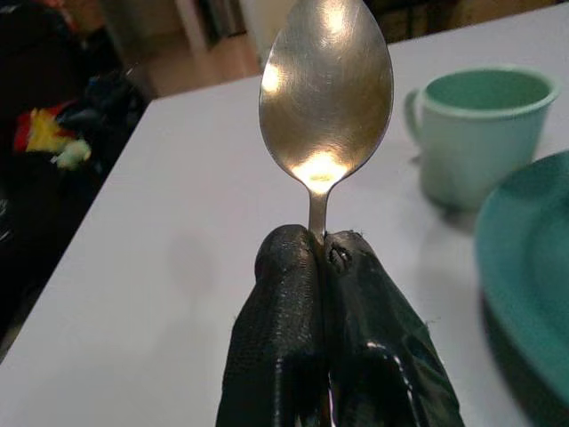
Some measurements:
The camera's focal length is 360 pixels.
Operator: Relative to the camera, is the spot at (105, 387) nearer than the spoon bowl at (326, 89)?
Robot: No
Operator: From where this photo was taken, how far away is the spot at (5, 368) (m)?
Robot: Around 0.244 m.
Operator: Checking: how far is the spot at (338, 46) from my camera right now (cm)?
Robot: Estimated at 11.8 cm.
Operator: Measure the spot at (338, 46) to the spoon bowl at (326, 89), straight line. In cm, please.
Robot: About 1.4 cm apart.
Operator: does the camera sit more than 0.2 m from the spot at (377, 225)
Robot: Yes
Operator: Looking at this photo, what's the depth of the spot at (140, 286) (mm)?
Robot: Roughly 276 mm from the viewpoint.
